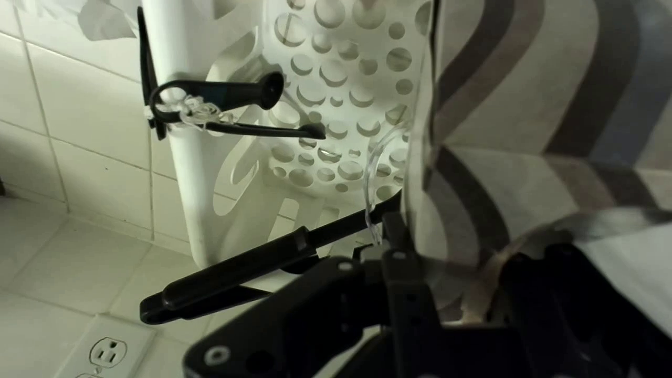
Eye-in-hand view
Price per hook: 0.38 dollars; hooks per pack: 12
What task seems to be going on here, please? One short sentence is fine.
The gripper seems to be reaching toward or handling the item with wavy stripes.
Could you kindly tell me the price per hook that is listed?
0.38 dollars
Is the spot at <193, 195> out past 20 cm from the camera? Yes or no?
Yes
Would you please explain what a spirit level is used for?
A spirit level is used to check whether a surface is perfectly horizontal or vertical.
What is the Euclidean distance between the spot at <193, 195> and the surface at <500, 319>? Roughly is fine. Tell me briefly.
Straight line: 24 cm.
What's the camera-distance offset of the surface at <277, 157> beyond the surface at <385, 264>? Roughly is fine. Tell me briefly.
Around 26 cm deeper.
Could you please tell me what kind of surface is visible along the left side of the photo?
Pale square tiles
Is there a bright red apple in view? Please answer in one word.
No
